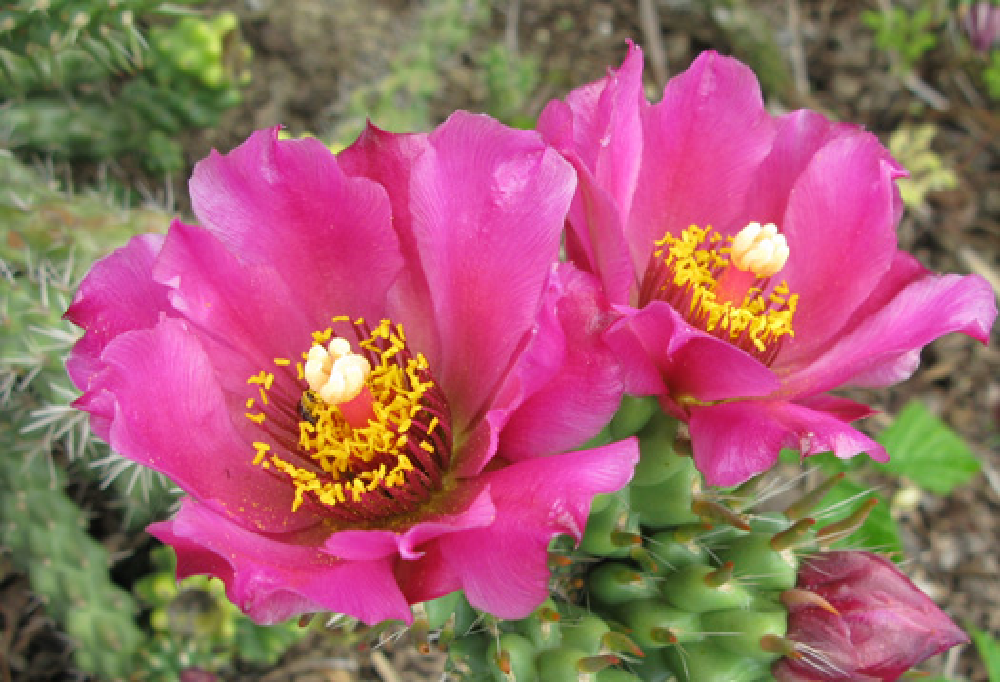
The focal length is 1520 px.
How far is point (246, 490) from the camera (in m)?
0.190
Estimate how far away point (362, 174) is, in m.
0.194
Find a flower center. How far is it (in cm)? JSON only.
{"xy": [362, 425], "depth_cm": 19.6}
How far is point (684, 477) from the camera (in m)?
0.194
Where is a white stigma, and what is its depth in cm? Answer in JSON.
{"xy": [336, 372], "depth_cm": 18.6}
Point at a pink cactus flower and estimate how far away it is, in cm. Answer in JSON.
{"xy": [359, 372], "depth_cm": 18.7}
